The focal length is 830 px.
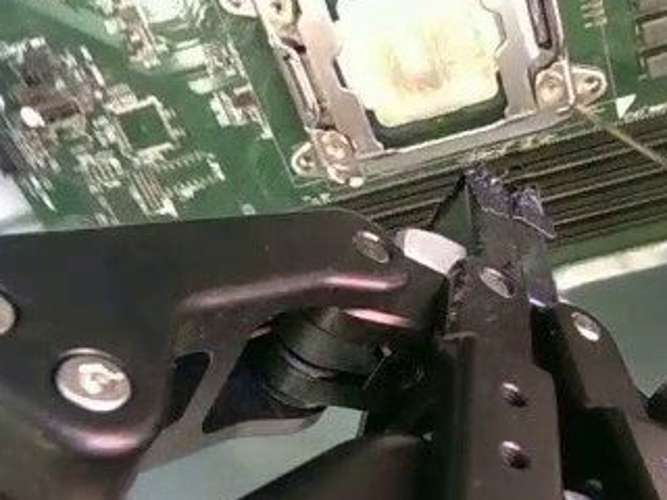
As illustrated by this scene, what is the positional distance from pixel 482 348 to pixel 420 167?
0.177 meters

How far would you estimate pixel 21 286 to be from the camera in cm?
7.8

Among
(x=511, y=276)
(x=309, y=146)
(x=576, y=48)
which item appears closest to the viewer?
(x=511, y=276)

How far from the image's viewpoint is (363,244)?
112mm

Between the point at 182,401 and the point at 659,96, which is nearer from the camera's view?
the point at 182,401

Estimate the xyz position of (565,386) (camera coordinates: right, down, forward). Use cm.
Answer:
(3.1, 1.8, 10.7)

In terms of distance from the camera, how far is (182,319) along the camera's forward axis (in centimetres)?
8.6

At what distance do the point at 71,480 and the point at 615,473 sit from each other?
2.23 inches

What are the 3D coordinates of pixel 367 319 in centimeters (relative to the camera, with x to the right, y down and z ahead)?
(0.5, 0.9, 10.8)

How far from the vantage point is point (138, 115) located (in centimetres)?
27.1

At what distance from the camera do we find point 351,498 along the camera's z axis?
7.6cm

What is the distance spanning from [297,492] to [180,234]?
0.035 metres

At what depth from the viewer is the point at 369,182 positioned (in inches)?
10.78

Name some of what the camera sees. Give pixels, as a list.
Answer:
- thin wire lever (663,163)

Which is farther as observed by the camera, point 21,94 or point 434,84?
point 21,94

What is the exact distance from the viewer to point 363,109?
25.4cm

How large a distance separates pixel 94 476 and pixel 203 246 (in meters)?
0.033

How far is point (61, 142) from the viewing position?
279 mm
